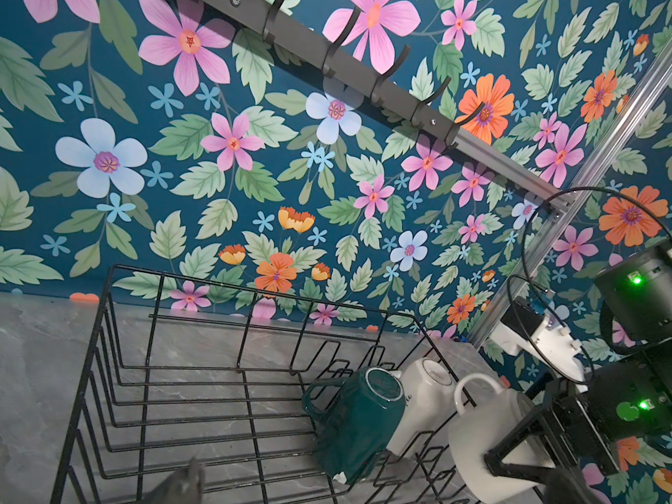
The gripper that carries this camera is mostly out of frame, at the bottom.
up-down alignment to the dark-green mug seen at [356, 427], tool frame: 8 inches down
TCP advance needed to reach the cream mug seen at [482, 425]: 8 inches
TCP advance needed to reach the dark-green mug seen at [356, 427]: 8 inches
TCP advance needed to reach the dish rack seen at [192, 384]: 11 inches
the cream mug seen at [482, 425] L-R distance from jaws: 4 inches to the right
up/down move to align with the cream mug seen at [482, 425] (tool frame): 7 inches down
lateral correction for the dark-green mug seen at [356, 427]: left
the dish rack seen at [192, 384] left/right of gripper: left
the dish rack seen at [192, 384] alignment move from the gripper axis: 9 inches to the left, then 8 inches down
